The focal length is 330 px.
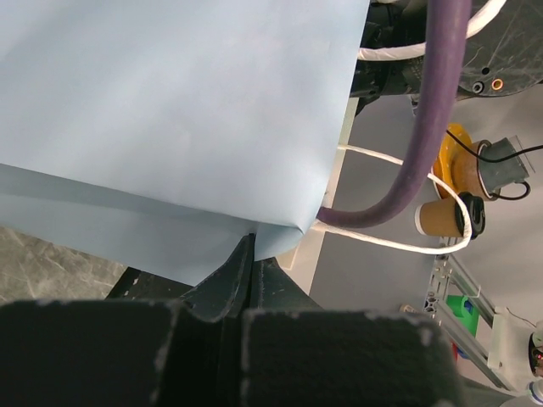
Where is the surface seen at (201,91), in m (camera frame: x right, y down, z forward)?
(-0.027, -0.044, 0.128)

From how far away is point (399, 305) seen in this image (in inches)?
23.53

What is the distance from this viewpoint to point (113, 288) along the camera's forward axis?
1.027ft

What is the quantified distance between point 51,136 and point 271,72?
0.093m

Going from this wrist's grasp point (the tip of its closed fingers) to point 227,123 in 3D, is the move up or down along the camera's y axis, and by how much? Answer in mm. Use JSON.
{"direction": "up", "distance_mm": 48}

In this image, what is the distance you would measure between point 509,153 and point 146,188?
2.377 ft

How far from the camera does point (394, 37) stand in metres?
0.182

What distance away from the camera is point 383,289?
574 millimetres

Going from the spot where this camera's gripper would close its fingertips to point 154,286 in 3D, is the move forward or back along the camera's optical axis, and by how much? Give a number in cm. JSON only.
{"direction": "forward", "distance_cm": 18.6}

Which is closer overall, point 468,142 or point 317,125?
point 317,125

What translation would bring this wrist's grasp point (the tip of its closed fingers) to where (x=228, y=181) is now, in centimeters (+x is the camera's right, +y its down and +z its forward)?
(-0.9, -2.6, -3.1)

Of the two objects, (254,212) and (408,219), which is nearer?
(254,212)

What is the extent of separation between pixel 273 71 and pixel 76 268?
0.875ft

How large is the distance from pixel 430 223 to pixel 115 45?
25.05 inches

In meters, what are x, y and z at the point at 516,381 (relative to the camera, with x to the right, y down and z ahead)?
(0.559, 0.399, 0.748)

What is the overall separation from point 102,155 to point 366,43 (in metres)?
0.152

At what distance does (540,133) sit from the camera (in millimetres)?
738

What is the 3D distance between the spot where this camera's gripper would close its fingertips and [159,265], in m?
0.052

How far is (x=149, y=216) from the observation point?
154 mm

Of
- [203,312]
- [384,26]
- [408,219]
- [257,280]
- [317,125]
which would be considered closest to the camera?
[203,312]

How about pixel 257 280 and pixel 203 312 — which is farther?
pixel 257 280

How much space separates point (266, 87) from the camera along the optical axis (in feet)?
0.410

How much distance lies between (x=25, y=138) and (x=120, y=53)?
5.3 centimetres

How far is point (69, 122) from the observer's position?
134mm

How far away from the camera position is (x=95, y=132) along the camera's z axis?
0.431ft

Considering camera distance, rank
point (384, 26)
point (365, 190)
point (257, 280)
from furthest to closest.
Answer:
point (365, 190) → point (384, 26) → point (257, 280)

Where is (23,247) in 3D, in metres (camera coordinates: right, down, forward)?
(-0.206, 0.035, 0.274)
